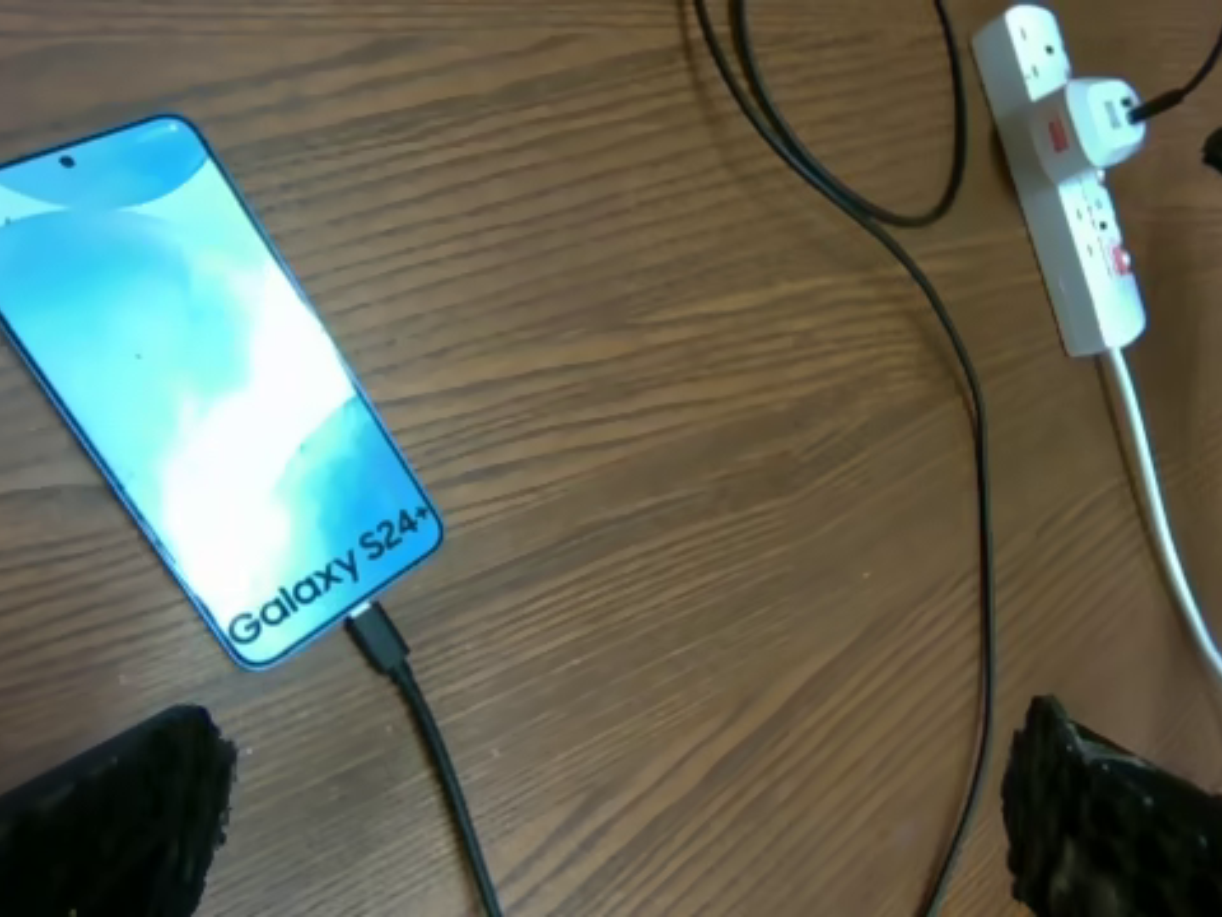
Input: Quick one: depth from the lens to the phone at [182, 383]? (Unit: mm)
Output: 243
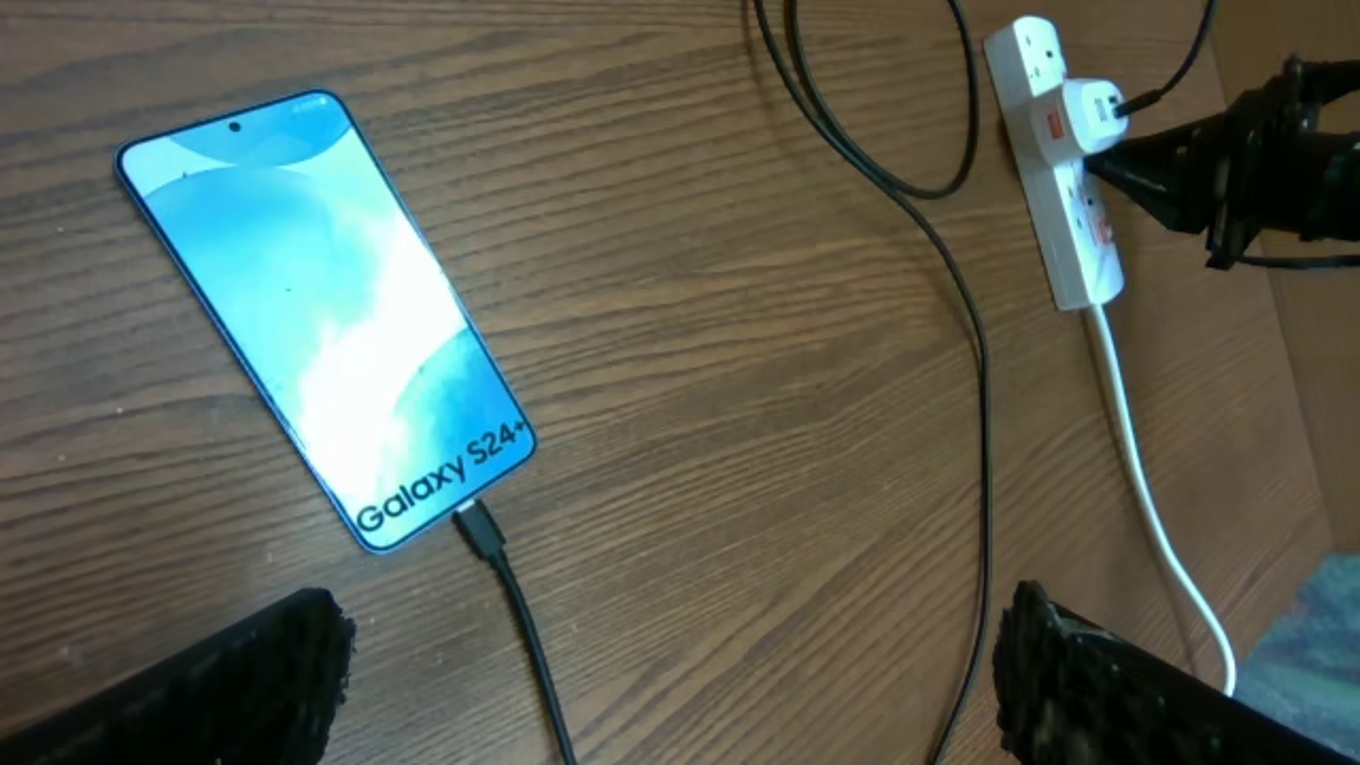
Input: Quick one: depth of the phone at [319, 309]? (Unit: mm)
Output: 243
